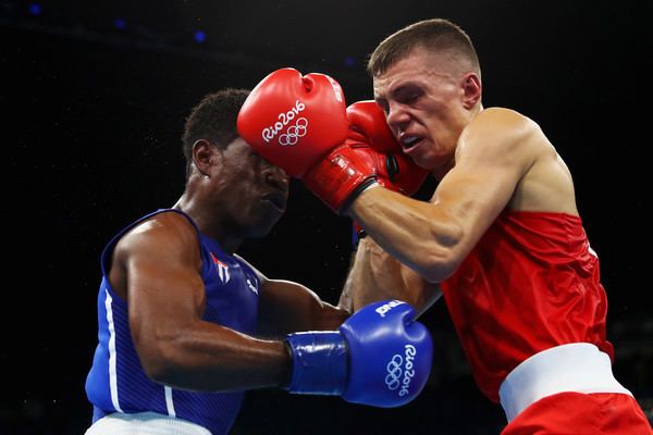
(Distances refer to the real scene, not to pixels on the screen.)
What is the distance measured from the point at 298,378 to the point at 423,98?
0.99m

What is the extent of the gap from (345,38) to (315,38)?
12.4 inches

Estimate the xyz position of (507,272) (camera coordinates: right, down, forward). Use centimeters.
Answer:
(52, 16, 224)

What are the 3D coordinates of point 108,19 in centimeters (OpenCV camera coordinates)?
(-195, -178, 703)

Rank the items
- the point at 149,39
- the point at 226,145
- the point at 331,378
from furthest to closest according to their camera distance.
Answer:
the point at 149,39 > the point at 226,145 > the point at 331,378

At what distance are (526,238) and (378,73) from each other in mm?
782

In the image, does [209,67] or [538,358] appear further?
[209,67]

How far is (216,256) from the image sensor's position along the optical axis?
2582 millimetres

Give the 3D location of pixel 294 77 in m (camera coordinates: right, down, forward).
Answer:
(-0.10, -0.43, 2.42)

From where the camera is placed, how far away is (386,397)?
7.06 ft

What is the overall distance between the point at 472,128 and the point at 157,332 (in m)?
1.07

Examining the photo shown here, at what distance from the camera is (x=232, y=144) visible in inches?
108

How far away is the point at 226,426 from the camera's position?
2.53 metres

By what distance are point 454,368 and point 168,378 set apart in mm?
8798

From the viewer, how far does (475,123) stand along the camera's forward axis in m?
2.33

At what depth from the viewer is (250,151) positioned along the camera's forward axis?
2711 millimetres

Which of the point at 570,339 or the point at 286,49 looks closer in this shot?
the point at 570,339

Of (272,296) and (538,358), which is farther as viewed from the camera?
(272,296)

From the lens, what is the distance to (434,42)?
258cm

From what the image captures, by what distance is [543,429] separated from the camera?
78.2 inches

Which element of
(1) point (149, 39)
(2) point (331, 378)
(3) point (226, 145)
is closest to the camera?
(2) point (331, 378)

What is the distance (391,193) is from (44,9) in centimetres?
557

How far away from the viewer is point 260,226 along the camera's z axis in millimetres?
2729
